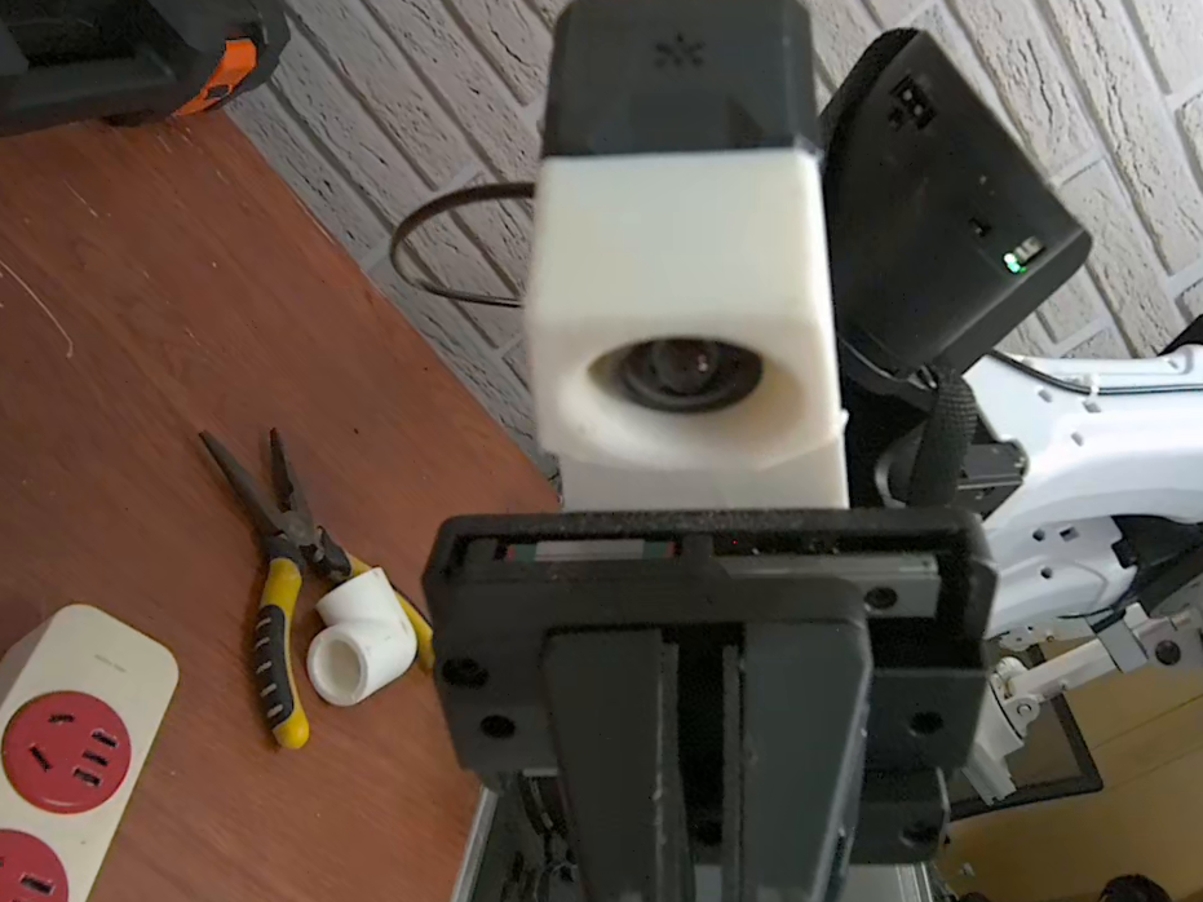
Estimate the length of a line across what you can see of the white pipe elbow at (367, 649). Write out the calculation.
True span ≈ 4.8 cm
Endpoints: (335, 586), (386, 686)
Span in pixels = sqrt((386 - 335)^2 + (686 - 586)^2) = 112 px
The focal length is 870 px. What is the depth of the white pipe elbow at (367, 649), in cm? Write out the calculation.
Depth = focal length * true span / span in pixels = 870 * 4.8 / 112 = 37.3 cm
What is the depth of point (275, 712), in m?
0.351
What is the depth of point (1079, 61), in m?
0.613
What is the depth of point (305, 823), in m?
0.349
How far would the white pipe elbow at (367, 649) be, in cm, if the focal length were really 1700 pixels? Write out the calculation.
Depth = focal length * true span / span in pixels = 1700 * 4.8 / 112 = 72.9 cm
